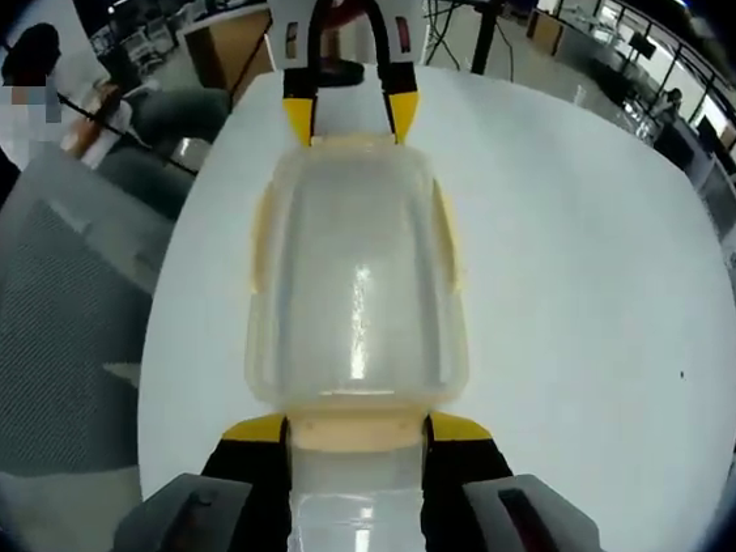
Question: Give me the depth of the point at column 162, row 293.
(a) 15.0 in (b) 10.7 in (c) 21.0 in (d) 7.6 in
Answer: (d) 7.6 in

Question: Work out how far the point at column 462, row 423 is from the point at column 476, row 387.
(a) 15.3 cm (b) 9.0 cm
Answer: (b) 9.0 cm

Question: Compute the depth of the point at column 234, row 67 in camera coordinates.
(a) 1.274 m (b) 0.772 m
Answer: (a) 1.274 m

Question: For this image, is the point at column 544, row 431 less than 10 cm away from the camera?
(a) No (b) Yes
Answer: (a) No

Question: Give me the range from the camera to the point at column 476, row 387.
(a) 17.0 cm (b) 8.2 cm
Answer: (a) 17.0 cm

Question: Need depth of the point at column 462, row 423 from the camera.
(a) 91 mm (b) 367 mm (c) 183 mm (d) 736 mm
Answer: (a) 91 mm

